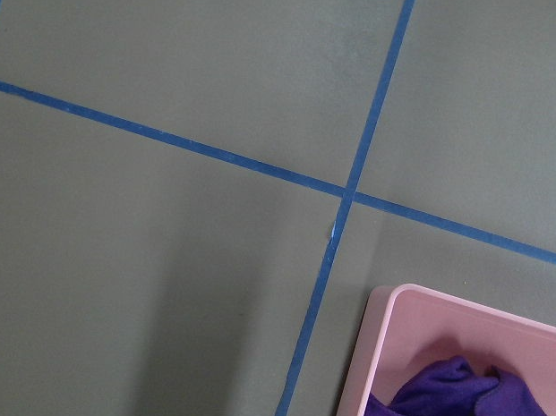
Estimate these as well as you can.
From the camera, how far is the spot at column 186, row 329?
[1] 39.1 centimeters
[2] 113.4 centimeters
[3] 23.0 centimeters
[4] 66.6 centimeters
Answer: 1
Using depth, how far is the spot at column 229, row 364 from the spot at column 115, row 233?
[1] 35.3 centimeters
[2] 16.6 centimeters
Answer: 2
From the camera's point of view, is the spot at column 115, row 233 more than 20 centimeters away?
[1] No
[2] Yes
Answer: 2
